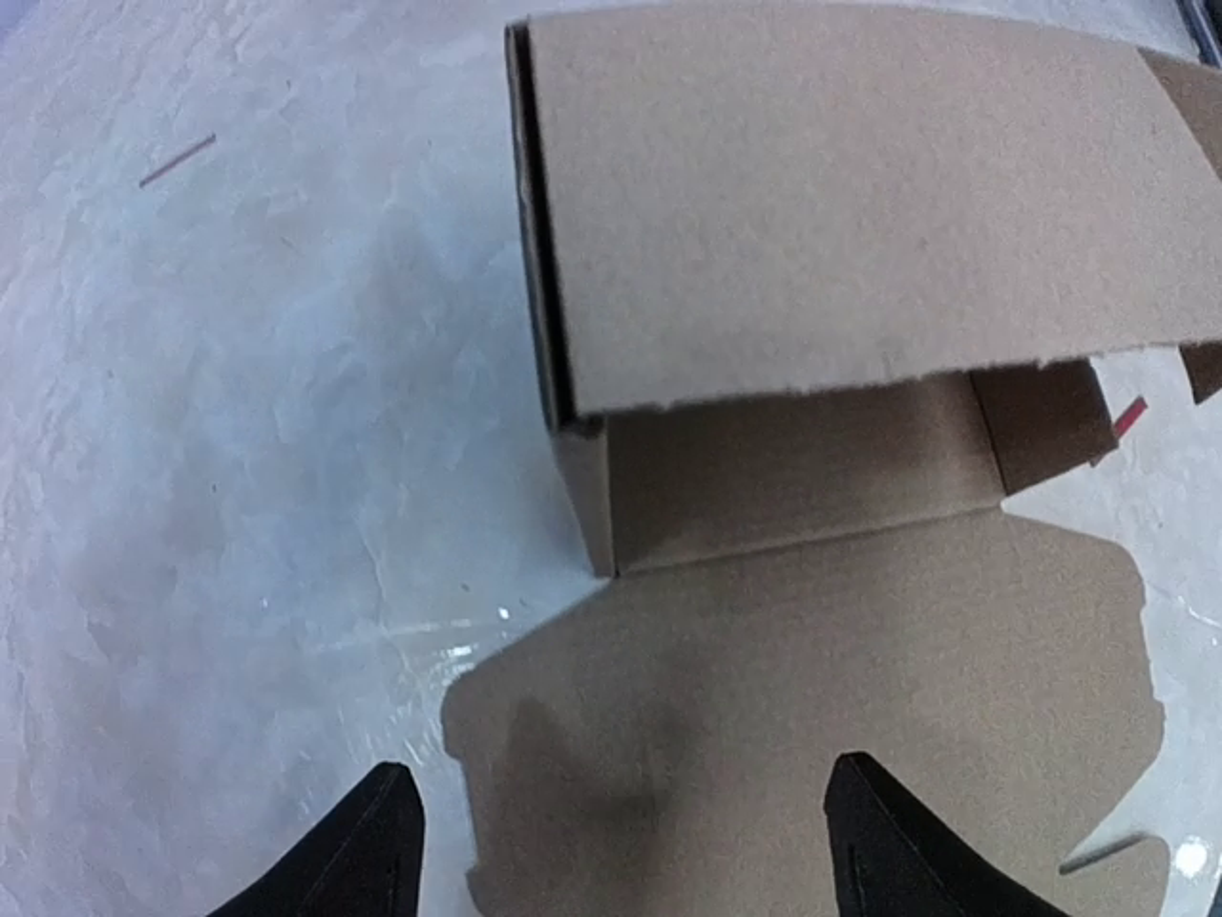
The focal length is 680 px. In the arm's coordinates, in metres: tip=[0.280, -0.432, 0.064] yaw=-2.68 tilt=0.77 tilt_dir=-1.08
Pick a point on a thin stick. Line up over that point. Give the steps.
Thin stick: pixel (210, 138)
Spot straight below the gripper: (628, 753)
Offset right in the picture ~ -0.150 m
Offset up in the picture ~ 0.197 m
Picture right, in the arm's axes = (cos(yaw), sin(yaw)) = (cos(-2.68), sin(-2.68)) = (-0.895, -0.445)
Picture up, in the arm's axes = (-sin(yaw), cos(yaw)) = (0.445, -0.895)
Move = offset right * picture right + offset up * picture up = -0.150 * (-0.895, -0.445) + 0.197 * (0.445, -0.895) = (0.222, -0.110) m
Target = tip + move = (0.280, -0.432) + (0.222, -0.110) = (0.502, -0.542) m
Length of the move = sqrt(0.222**2 + (-0.110)**2) = 0.248 m
Lined up before moving (within 0.02 m)? 0.248 >= 0.02, so no
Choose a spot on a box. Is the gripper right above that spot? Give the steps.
Box: pixel (837, 243)
Spot straight below the gripper: (628, 753)
Offset right in the picture ~ 0.025 m
Offset up in the picture ~ 0.060 m
Picture right, in the arm's axes = (cos(yaw), sin(yaw)) = (cos(-2.68), sin(-2.68)) = (-0.895, -0.445)
Picture up, in the arm's axes = (-sin(yaw), cos(yaw)) = (0.445, -0.895)
Move = offset right * picture right + offset up * picture up = 0.025 * (-0.895, -0.445) + 0.060 * (0.445, -0.895) = (0.004, -0.065) m
Target = tip + move = (0.280, -0.432) + (0.004, -0.065) = (0.284, -0.497) m
Length of the move = sqrt(0.004**2 + (-0.065)**2) = 0.065 m
Lined up (within 0.02 m)? 0.065 >= 0.02, so no
